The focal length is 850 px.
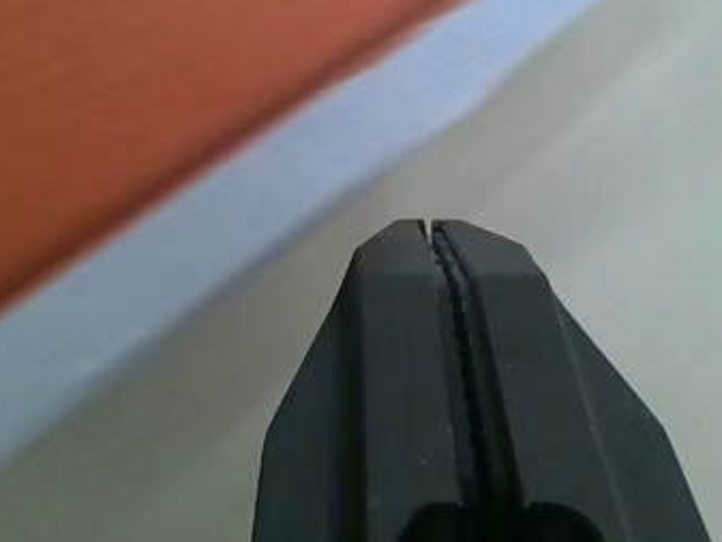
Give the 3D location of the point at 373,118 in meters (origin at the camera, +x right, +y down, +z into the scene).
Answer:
(0.002, -0.018, 0.098)

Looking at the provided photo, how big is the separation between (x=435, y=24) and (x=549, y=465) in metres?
0.056

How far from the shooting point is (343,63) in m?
0.092

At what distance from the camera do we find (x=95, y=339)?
0.283 feet

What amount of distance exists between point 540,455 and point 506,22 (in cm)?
6.2

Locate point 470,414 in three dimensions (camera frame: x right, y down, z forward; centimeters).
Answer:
(0.9, 1.1, 6.9)

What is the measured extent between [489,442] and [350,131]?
4.4cm

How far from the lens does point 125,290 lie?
8.8 centimetres

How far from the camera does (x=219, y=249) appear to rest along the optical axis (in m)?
0.093

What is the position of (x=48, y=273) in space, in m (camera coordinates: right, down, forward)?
(-0.031, 0.000, 0.084)

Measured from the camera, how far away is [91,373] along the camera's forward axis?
8.6 cm

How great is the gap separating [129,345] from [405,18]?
1.87 inches

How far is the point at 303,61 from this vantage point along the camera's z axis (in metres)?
0.091

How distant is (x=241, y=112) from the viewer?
0.089 metres

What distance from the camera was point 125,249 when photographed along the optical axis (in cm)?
8.8

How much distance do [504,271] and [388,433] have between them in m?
0.023

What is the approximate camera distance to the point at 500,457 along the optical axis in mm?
64

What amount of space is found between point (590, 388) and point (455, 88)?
0.047 m
